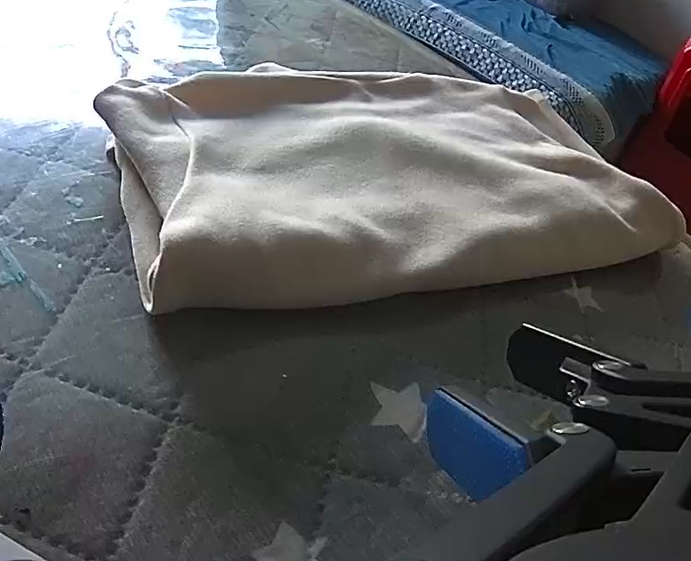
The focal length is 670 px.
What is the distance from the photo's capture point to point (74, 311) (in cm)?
21.6

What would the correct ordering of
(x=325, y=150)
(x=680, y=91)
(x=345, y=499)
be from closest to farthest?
(x=345, y=499) → (x=325, y=150) → (x=680, y=91)

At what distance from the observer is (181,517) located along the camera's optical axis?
0.566 ft

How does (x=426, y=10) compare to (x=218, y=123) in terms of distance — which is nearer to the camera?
(x=218, y=123)

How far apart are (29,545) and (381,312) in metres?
0.151

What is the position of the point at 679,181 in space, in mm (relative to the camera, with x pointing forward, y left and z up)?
(1568, -893, 236)

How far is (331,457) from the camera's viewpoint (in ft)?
0.657

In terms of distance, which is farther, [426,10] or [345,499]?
[426,10]

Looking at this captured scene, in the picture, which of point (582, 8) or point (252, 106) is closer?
point (252, 106)

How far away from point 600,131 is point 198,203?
1351 millimetres

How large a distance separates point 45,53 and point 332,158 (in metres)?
0.207

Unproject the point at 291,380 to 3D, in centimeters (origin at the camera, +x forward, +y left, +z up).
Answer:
(21.9, 1.8, -3.3)

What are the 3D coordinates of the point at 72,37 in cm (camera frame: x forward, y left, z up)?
(38.2, 17.4, 15.8)

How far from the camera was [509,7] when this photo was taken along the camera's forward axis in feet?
5.619

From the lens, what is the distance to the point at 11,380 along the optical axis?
0.615 feet

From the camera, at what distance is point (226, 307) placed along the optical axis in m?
0.233

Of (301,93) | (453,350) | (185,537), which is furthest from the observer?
(301,93)

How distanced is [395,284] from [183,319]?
79 millimetres

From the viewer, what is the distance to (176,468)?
18.4 centimetres

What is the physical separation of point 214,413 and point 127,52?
273 millimetres

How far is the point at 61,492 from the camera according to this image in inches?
6.55

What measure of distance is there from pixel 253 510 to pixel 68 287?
0.351 ft

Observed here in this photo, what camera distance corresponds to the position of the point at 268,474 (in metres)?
0.190
